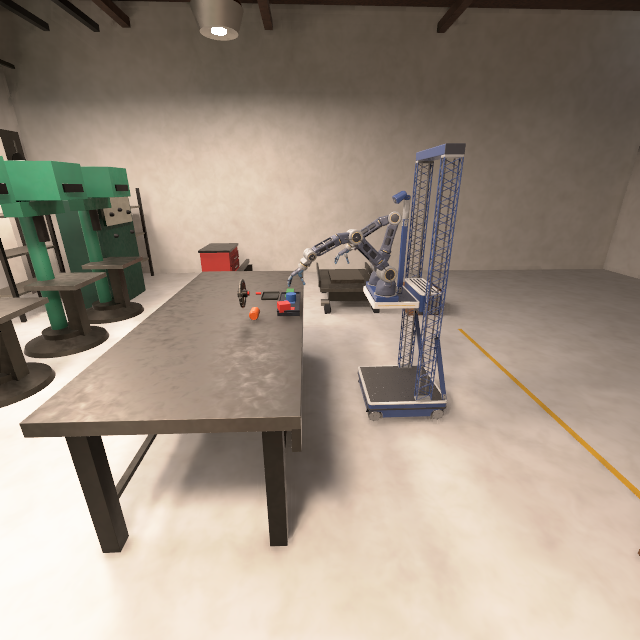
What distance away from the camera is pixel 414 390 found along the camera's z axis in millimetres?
2807

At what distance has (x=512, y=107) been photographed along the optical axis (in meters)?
6.54

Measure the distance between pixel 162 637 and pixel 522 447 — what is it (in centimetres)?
235.4

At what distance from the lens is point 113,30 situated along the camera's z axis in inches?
231.41

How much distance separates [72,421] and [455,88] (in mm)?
7690

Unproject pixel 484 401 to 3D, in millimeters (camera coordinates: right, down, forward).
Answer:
(1413, 700, 2974)

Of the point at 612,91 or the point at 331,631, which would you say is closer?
the point at 331,631

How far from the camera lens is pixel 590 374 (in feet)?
11.16

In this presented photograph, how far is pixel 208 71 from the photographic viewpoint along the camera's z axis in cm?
614.0

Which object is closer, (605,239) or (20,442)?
(20,442)

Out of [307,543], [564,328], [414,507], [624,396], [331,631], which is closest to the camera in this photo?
[331,631]

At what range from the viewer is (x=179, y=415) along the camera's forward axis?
140.0cm

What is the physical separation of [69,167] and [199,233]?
3.66m

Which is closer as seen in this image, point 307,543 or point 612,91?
point 307,543

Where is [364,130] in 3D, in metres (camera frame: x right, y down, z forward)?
(0.845, -3.599, 6.574)

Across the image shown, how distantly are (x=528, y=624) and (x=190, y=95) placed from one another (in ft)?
25.82

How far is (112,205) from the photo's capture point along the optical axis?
16.579 ft

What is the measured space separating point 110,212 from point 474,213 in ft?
21.82

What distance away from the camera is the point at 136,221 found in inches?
275.42

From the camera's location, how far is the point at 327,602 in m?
1.54

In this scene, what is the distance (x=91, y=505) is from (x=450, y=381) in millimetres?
2856

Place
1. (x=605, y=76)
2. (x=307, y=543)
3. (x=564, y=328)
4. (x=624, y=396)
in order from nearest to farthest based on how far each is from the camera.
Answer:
1. (x=307, y=543)
2. (x=624, y=396)
3. (x=564, y=328)
4. (x=605, y=76)

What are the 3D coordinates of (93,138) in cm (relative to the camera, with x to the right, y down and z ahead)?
(-421.4, -337.7, 644.0)
